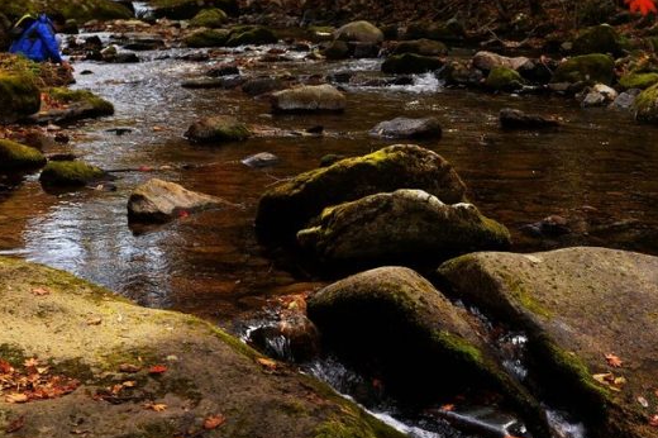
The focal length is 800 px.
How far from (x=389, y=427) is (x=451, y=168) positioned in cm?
374

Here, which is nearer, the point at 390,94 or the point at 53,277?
the point at 53,277

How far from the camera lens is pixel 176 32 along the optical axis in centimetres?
2156

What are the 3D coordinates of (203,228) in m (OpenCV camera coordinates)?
(-1.08, 0.08, 7.20)

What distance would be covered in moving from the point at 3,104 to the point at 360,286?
28.2ft

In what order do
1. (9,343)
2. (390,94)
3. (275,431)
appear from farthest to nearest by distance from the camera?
(390,94)
(9,343)
(275,431)

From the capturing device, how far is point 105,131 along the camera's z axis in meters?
11.5

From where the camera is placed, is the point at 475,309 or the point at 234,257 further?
the point at 234,257

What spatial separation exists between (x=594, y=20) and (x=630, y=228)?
11332 mm

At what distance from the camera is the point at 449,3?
2069cm

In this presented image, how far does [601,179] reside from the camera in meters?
8.45

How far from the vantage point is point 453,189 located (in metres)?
7.13

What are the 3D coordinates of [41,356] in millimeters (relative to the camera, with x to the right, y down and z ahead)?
(-1347, 645, 4055)

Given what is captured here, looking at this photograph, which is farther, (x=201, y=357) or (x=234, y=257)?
(x=234, y=257)

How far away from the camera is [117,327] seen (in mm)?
4394

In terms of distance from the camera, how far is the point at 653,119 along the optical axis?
1135 centimetres

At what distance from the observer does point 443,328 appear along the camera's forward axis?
14.9ft

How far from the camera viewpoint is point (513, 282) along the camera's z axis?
5.10 m

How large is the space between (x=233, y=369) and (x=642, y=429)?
7.23ft

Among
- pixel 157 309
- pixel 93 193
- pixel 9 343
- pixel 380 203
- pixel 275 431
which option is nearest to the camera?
pixel 275 431

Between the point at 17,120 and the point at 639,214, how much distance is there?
340 inches

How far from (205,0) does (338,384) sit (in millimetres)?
21903

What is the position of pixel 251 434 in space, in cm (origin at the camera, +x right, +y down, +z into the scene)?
(-32, 91, 352)
